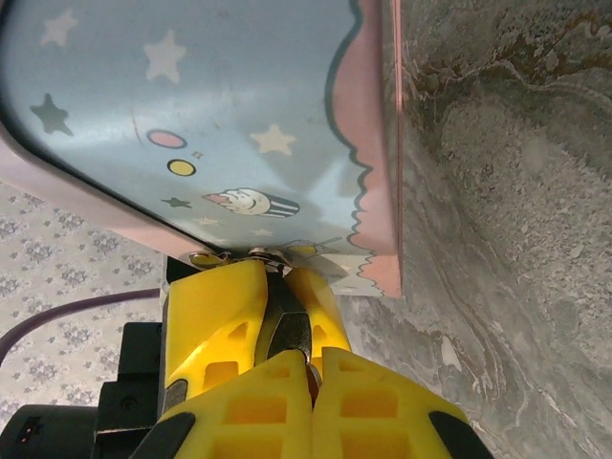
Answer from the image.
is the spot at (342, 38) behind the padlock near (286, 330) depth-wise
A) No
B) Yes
A

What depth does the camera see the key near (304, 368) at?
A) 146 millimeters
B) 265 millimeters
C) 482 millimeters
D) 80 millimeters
D

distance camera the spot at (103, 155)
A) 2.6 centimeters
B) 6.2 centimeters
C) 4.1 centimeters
B

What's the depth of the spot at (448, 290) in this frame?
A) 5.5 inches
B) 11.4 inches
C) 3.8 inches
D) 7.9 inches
D

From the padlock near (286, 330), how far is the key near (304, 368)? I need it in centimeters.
1.9 centimeters.

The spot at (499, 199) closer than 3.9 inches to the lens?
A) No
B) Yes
A

